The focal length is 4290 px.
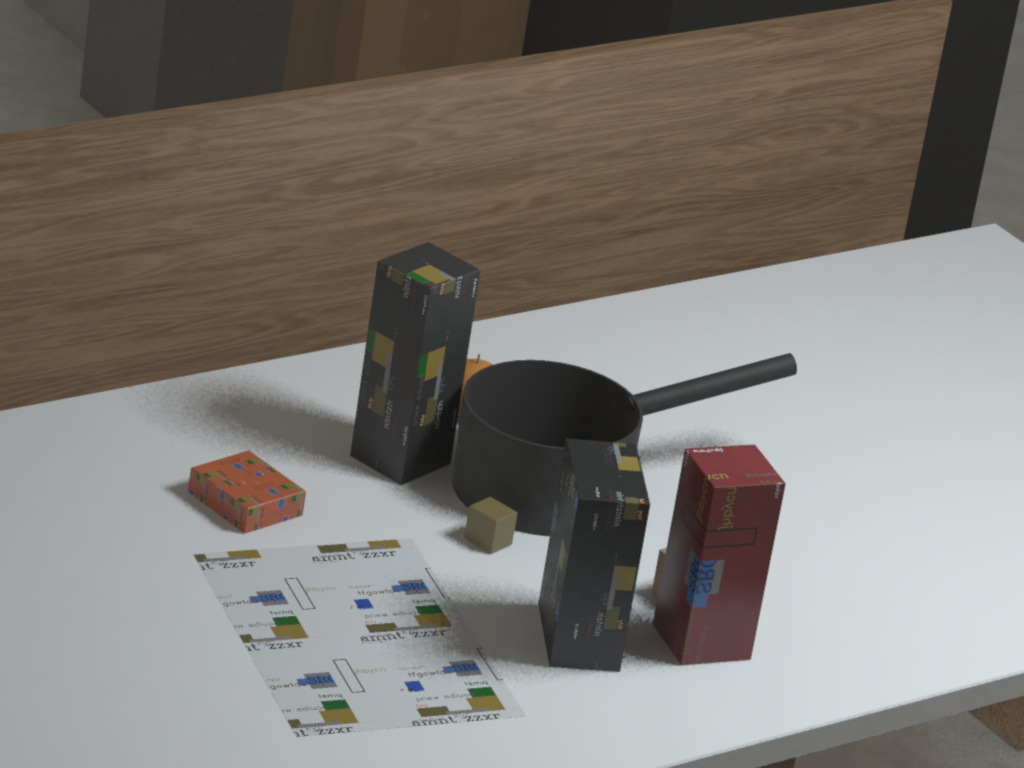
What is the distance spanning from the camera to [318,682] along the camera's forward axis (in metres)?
3.700

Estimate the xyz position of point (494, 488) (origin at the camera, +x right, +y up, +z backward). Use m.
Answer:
(-0.016, -0.097, -3.966)

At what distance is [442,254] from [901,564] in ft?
1.704

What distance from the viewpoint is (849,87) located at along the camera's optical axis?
4701mm

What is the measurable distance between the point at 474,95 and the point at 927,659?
33.69 inches

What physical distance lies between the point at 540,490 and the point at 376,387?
187 millimetres

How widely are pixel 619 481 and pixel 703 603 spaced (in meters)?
0.142

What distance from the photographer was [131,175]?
4.188 meters

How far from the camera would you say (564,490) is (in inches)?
148.45

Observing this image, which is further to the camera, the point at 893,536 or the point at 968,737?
the point at 968,737

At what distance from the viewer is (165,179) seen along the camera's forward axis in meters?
4.214

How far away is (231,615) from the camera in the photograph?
3.775m

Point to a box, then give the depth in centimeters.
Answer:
(246, 491), 391.5 centimeters

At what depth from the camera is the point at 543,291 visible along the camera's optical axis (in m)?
4.582

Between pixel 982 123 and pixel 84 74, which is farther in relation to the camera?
pixel 84 74

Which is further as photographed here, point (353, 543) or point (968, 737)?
point (968, 737)

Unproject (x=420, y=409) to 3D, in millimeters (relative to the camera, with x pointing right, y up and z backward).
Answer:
(-85, -24, -3990)

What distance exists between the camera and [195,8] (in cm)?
663.1
